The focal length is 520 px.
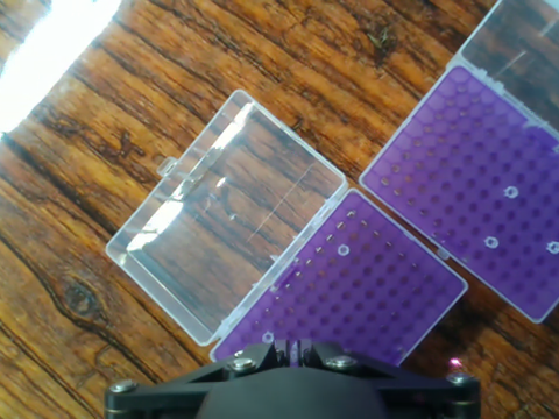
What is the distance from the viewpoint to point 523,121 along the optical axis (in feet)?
0.887

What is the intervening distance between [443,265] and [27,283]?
0.848 ft

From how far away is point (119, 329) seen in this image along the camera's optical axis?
34.2 cm

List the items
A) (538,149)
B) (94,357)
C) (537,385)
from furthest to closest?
(94,357) → (537,385) → (538,149)

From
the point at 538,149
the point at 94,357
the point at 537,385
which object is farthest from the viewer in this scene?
the point at 94,357

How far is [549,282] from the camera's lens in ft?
0.890

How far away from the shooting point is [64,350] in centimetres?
34.6

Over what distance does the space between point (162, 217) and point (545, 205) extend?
0.220m

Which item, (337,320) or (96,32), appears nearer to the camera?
(337,320)

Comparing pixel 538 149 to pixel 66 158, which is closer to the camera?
pixel 538 149

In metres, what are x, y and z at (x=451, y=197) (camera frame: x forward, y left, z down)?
(0.275, -0.091, -0.006)

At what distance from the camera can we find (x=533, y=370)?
31.8cm

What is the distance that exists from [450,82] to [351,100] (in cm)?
6.7

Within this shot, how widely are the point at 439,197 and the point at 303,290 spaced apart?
0.291 feet

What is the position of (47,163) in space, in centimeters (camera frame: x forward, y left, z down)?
(34.2, 14.7, -2.9)

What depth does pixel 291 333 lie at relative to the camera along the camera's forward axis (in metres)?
0.288

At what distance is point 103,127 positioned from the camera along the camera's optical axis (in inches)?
13.32

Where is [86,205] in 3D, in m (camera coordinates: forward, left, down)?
(0.341, 0.122, -0.003)

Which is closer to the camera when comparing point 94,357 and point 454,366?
point 454,366

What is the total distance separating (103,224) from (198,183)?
6.8 cm

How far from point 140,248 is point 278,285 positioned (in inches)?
3.78

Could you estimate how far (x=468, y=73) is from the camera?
0.894 ft

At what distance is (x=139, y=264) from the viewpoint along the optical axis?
32.9 cm
